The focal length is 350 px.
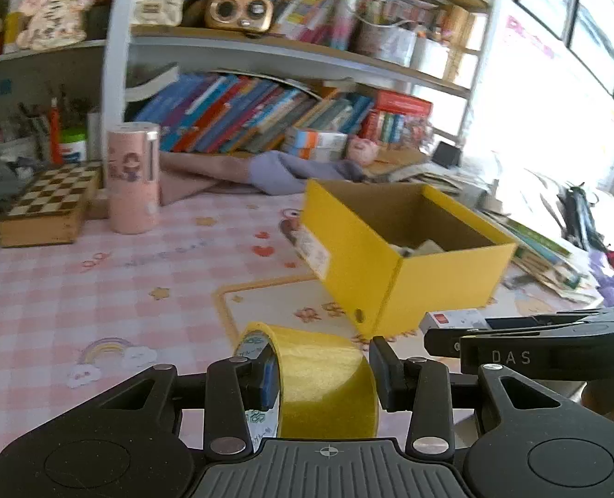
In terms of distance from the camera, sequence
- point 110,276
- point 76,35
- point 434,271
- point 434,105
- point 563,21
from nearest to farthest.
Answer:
1. point 434,271
2. point 110,276
3. point 76,35
4. point 434,105
5. point 563,21

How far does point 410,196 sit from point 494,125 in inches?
46.60

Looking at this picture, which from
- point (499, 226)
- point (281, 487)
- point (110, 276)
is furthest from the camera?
point (499, 226)

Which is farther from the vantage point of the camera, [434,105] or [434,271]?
[434,105]

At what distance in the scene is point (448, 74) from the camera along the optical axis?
884 millimetres

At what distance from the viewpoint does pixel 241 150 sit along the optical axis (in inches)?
32.32

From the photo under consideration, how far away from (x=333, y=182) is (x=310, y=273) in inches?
5.39

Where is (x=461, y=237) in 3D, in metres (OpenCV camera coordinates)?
(0.250, -0.020, 0.524)

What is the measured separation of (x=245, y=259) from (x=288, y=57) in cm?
69.5

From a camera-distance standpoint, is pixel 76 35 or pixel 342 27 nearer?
pixel 76 35

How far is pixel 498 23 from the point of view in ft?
2.490

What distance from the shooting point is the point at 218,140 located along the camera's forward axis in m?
0.773

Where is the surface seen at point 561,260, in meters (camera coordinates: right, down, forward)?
(0.531, 0.020, 0.582)

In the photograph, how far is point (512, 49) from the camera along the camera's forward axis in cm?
119.0

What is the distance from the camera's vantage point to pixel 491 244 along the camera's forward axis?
47.0cm

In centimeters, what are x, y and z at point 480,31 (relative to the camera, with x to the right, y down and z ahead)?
(53.3, -70.2, 83.6)

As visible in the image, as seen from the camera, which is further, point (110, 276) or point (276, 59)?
point (276, 59)

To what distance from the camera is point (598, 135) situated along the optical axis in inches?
74.60

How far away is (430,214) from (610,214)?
2472mm

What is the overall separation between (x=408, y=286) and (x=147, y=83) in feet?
2.060

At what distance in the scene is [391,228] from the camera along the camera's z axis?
0.606 meters

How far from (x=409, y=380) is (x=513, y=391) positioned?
0.031 m

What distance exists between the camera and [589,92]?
5.162 feet
